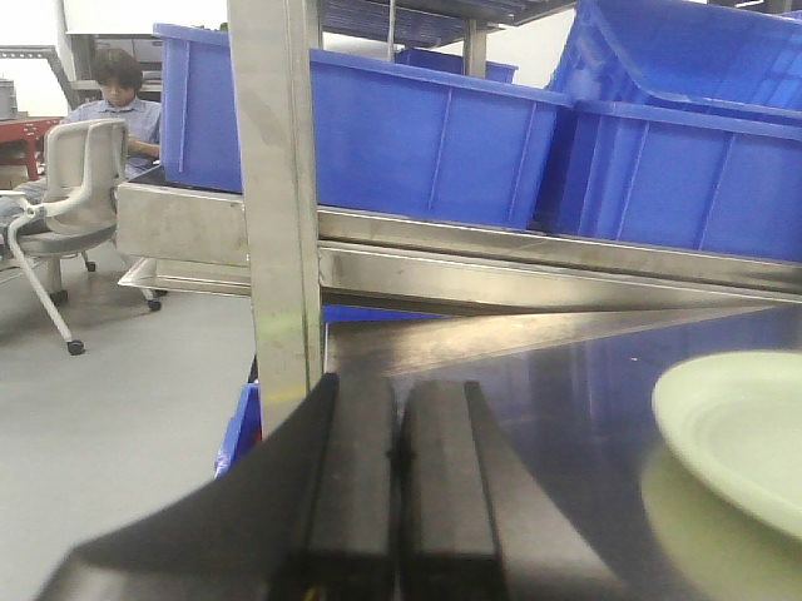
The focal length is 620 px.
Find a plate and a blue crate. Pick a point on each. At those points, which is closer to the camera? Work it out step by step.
Plate: pixel (728, 407), depth ≈ 41.3 cm
Blue crate: pixel (658, 175), depth ≈ 67.4 cm
Comparison: 41.3 < 67.4
Closer to the camera: plate
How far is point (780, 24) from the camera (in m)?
0.893
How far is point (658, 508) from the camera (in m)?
0.330
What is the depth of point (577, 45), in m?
0.815
